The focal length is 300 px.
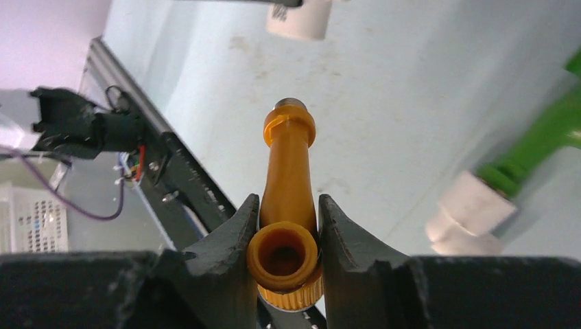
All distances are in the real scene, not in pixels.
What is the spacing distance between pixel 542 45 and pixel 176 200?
434mm

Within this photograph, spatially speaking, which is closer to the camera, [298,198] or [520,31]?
[298,198]

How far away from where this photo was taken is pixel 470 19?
0.702ft

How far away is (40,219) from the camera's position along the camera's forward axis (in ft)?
2.281

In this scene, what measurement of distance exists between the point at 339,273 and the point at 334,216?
44 mm

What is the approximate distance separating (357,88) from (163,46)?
1.153 feet

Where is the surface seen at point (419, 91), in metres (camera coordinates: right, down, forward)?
(0.104, -0.058, 0.236)

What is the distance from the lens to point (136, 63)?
526 mm

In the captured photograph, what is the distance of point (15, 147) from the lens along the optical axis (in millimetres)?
363

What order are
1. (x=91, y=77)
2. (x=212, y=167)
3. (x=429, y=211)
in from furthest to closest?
1. (x=91, y=77)
2. (x=212, y=167)
3. (x=429, y=211)

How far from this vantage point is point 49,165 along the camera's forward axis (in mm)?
751

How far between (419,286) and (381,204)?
234mm

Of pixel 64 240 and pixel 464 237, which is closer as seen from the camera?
pixel 464 237

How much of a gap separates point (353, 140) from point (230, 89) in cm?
18.2

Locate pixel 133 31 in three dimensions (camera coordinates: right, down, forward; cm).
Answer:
(-28.5, -24.2, 53.3)

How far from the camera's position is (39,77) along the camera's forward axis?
627mm

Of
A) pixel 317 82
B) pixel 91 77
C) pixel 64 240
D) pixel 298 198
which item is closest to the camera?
pixel 298 198

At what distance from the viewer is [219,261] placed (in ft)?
0.233

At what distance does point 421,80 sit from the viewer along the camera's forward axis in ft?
0.770

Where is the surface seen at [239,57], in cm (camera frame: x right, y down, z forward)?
(-6.2, -13.2, 36.3)

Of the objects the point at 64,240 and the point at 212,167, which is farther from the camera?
the point at 64,240

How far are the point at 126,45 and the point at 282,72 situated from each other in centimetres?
39.4

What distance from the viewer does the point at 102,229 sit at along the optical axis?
60.7 cm
